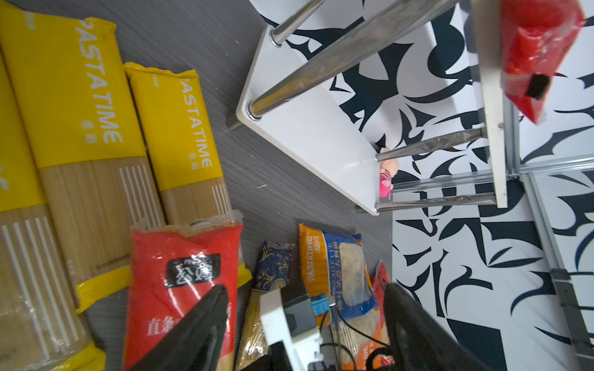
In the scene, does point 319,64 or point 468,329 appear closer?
point 319,64

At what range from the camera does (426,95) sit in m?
0.580

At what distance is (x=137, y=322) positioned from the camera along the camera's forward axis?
169 millimetres

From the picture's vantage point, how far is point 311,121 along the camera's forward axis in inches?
17.27

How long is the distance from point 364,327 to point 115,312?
18.81 inches

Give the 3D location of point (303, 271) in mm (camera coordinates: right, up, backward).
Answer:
(15, -157, -423)

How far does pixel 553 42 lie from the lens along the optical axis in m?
0.113

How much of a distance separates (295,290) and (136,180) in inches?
8.27

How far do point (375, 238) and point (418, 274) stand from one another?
247mm

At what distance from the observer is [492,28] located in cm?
15.5

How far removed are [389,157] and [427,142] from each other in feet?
0.356

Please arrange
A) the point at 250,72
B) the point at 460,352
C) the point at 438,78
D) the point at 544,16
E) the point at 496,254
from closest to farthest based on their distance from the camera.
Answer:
1. the point at 460,352
2. the point at 544,16
3. the point at 250,72
4. the point at 438,78
5. the point at 496,254

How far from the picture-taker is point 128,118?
0.248 m

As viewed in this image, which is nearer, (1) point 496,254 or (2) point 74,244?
(2) point 74,244

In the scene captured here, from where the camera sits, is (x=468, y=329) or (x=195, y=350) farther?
(x=468, y=329)

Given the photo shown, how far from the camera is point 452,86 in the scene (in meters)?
0.545

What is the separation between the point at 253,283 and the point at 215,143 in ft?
0.733

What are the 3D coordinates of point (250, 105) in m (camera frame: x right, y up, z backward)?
(-0.068, 0.112, -0.315)

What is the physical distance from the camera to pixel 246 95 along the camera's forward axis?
0.321m

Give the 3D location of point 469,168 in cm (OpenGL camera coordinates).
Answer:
(67.4, 6.5, -79.5)

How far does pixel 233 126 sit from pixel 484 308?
0.884 meters

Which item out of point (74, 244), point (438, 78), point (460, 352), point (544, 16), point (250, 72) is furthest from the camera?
point (438, 78)

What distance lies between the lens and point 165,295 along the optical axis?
16.9cm
